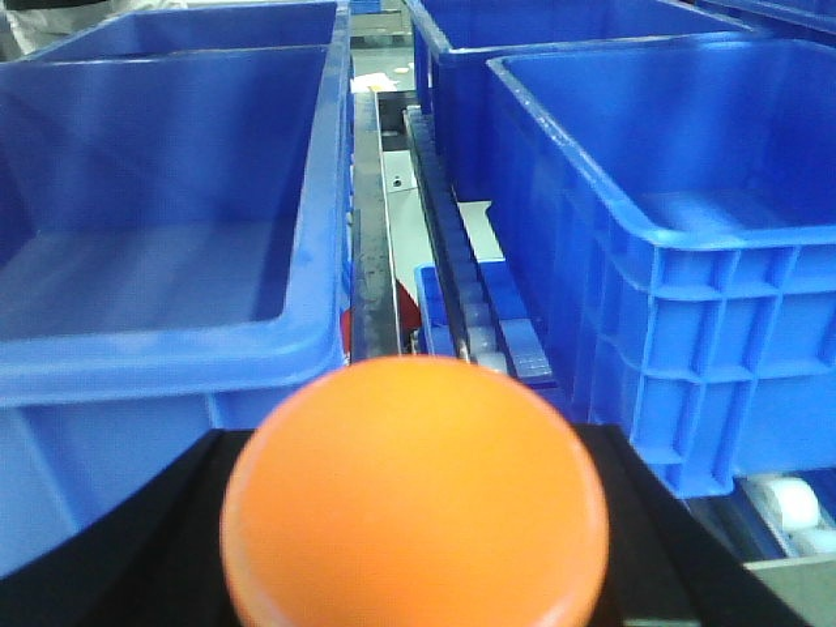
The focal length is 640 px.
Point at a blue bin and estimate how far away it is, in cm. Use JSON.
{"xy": [657, 274], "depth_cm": 28.5}
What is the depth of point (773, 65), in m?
0.64
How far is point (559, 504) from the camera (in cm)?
7.8
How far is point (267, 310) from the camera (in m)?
0.54
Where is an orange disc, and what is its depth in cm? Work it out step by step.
Location: (413, 493)
Edges: (227, 491), (601, 491)
Span in the image = 601 - 227 = 374 px
True span ≈ 4.7 cm
Depth = focal length × true span / span in the image = 640 × 4.7 / 374 = 8.0 cm
